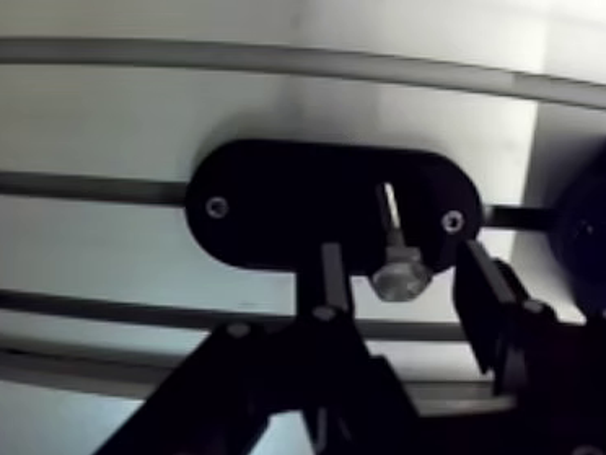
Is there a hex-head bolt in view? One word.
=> Yes
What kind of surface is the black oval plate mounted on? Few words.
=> Light metallic surface with long parallel slots
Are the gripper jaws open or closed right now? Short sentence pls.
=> The gripper jaws are open.
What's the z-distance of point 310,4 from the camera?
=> ~19.8 cm
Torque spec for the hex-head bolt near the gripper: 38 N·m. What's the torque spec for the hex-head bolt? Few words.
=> 38 N·m
